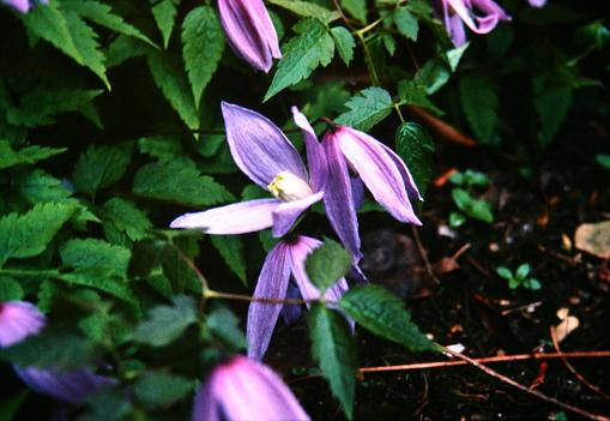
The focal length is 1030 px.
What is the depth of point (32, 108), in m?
0.364
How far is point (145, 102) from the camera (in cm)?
42.7
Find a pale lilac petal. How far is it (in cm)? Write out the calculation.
Location: (340, 198)
Edge pixels: (328, 133), (355, 263)
Size in pixels = sqrt((355 - 328)**2 + (263 - 133)**2) = 133 px
Real size ~ 4.0 cm
Depth = focal length * real size / size in pixels = 1030 * 4.0 / 133 = 31.0 cm
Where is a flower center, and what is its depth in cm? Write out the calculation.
Location: (289, 187)
Edge pixels: (270, 184), (313, 192)
Size in pixels = sqrt((313 - 270)**2 + (192 - 184)**2) = 44 px
Real size ~ 1.3 cm
Depth = focal length * real size / size in pixels = 1030 * 1.3 / 44 = 30.4 cm
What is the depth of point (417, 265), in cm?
45.3
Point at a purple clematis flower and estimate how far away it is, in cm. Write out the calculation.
Location: (266, 174)
Edge pixels: (229, 233), (303, 115)
Size in pixels = sqrt((303 - 229)**2 + (233 - 115)**2) = 139 px
Real size ~ 4.3 cm
Depth = focal length * real size / size in pixels = 1030 * 4.3 / 139 = 31.9 cm
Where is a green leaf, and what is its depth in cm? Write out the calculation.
Location: (201, 47)
Edge pixels: (198, 107), (204, 6)
Size in pixels = sqrt((204 - 198)**2 + (107 - 6)**2) = 101 px
Real size ~ 3.7 cm
Depth = focal length * real size / size in pixels = 1030 * 3.7 / 101 = 37.7 cm
